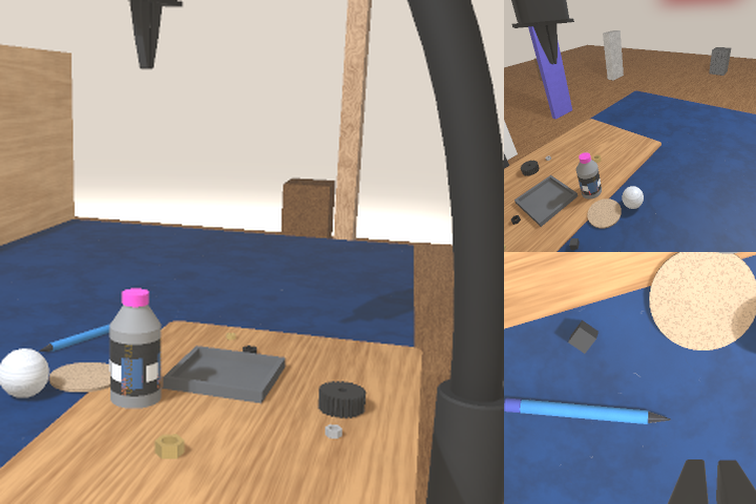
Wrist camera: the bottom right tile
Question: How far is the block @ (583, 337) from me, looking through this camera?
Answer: 51.9 cm

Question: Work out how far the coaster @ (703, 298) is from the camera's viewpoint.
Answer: 50.9 cm

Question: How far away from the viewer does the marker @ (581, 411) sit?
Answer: 55.5 cm

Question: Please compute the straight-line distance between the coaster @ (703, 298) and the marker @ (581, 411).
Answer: 14.4 cm

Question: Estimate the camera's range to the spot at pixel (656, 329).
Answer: 53.0 cm

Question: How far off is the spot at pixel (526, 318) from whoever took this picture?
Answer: 53.1 cm

